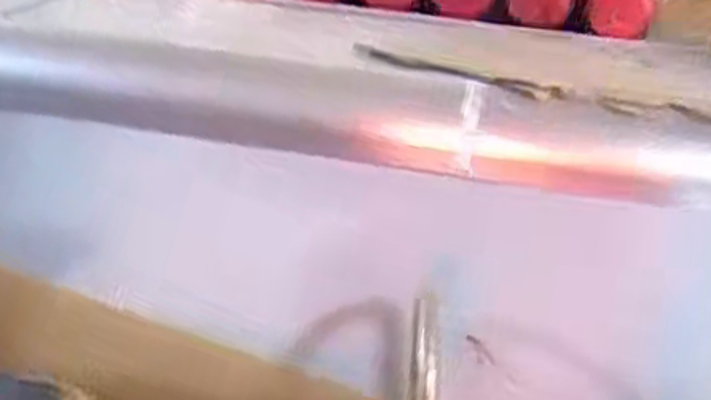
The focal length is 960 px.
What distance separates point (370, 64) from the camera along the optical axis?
0.915 m

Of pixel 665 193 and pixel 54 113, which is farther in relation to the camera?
pixel 54 113

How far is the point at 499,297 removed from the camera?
0.928m

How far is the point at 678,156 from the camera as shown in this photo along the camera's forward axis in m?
0.848

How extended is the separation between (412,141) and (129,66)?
0.939 feet

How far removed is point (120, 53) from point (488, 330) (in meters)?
0.450

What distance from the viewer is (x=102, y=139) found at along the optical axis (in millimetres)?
970

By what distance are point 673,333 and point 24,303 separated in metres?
0.638

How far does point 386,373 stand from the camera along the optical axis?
3.090 feet

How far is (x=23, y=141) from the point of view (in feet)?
3.268

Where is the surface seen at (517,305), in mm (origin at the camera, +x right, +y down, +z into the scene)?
(156, 102, 932)

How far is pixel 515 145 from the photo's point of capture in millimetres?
870

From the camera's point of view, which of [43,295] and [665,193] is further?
[43,295]

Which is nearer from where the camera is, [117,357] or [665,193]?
[665,193]

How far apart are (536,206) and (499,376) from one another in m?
0.178

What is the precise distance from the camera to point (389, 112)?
88.3 cm

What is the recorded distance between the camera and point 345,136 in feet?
2.958

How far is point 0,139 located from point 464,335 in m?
0.525

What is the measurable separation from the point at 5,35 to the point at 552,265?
58.9cm

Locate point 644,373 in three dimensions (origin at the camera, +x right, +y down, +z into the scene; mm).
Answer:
(281, 169, 938)

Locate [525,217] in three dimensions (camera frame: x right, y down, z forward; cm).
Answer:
(15.4, 1.6, 88.0)
